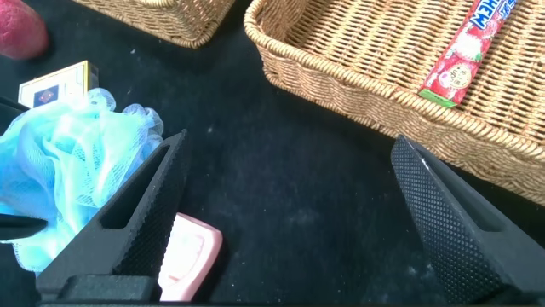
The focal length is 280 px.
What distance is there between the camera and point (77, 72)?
0.322 meters

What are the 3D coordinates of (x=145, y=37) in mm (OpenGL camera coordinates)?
(-155, 148, -339)

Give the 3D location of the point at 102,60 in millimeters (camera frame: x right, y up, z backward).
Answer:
(-210, 121, -344)

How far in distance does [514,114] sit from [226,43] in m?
0.275

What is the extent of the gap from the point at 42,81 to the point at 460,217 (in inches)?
16.91

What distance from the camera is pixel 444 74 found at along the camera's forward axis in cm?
21.3

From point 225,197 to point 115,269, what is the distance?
188 millimetres

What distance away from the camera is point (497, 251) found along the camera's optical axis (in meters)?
0.069

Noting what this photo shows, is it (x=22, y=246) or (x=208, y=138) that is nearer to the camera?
(x=22, y=246)

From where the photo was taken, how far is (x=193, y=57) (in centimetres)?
31.2

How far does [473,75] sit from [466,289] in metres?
0.197

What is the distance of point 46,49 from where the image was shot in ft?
1.204

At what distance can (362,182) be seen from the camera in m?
0.230

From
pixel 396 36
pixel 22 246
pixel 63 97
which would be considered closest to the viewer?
pixel 22 246

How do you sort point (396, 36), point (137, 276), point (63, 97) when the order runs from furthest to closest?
point (63, 97)
point (396, 36)
point (137, 276)

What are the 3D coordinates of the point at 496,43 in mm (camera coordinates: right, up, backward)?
(193, 97, -235)

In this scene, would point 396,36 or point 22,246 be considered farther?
point 396,36

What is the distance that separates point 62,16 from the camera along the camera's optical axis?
387mm

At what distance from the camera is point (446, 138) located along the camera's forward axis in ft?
0.627

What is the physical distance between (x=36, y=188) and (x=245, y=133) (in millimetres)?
166

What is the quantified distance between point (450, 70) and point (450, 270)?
0.187 metres

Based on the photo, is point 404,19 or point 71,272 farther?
point 404,19

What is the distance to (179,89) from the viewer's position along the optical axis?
0.303 metres
